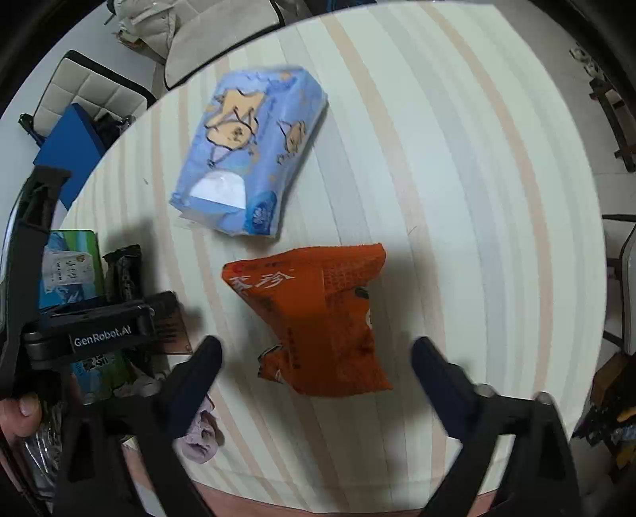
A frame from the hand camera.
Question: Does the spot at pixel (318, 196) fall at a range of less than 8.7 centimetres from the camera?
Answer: no

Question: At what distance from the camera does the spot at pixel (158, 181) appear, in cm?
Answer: 16.3 centimetres

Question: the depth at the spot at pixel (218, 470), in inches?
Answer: 7.9 inches

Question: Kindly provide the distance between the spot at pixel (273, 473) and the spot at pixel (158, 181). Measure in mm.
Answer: 284 millimetres

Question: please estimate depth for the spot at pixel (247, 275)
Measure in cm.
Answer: 10.4 centimetres

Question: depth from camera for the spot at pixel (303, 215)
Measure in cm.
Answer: 13.5 centimetres

